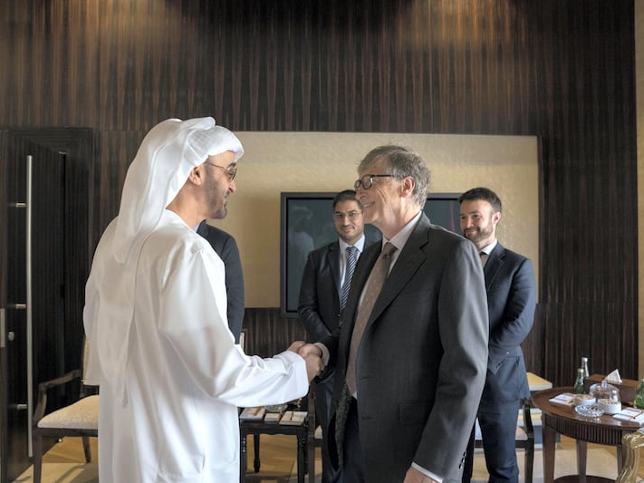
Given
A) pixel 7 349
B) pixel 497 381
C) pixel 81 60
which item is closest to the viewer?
pixel 497 381

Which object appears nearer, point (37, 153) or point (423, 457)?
point (423, 457)

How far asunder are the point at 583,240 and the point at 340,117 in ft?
8.23

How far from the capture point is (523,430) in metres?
3.74

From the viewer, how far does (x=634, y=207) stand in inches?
228

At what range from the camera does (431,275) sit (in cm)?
194

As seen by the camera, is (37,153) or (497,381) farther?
(37,153)

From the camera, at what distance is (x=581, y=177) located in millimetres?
5740

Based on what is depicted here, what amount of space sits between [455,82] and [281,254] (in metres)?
2.22

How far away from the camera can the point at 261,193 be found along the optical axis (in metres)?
5.52

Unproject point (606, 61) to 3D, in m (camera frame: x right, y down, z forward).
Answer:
(2.63, -1.67, 5.78)

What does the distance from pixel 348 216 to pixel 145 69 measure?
8.28 feet

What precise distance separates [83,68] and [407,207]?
4288 mm

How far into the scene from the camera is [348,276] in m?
4.14

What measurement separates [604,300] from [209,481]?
16.3 feet

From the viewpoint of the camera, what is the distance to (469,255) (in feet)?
6.35

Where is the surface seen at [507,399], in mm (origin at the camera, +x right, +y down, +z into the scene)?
(967, 821, 3245)

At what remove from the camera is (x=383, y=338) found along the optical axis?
1.96 meters

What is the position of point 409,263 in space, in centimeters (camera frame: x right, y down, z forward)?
(28, 7, 199)

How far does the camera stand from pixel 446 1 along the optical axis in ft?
18.7

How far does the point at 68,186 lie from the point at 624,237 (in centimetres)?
502

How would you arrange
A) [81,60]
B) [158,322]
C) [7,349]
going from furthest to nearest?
[81,60] > [7,349] > [158,322]
